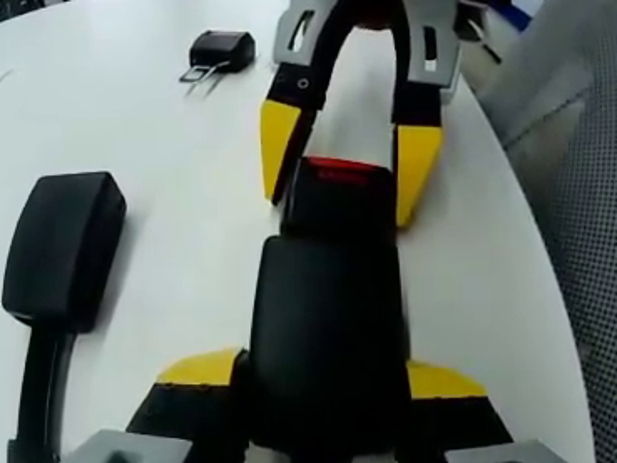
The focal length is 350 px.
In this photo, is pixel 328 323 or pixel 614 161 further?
pixel 614 161

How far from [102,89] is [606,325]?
0.388 m

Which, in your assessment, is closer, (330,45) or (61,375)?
(61,375)

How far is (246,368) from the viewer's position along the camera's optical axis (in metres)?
0.102

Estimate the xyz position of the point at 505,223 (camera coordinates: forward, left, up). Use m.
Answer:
(0.175, -0.109, 0.002)

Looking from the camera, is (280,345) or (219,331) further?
(219,331)

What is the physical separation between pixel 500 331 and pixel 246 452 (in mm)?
113

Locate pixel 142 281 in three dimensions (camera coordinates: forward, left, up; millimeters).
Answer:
(143, 72, -23)

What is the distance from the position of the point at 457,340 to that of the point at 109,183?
168mm

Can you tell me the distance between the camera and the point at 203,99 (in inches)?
9.27

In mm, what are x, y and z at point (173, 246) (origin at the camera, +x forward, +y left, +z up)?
(156, 63, -8)

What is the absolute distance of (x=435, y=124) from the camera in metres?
0.152

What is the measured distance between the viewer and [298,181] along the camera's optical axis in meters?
0.148

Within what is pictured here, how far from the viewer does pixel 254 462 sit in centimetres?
10.2

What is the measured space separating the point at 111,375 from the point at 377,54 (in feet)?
1.071

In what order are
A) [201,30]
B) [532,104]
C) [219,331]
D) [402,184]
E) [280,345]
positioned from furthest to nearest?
1. [201,30]
2. [532,104]
3. [402,184]
4. [219,331]
5. [280,345]

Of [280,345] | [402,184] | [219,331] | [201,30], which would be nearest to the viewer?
[280,345]

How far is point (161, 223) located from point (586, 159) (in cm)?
25.2

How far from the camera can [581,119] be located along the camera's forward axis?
0.179 metres

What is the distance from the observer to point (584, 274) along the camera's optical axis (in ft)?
0.520

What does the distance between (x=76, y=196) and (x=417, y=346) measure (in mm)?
158

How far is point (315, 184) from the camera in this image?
147 mm

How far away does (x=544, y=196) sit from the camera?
207mm
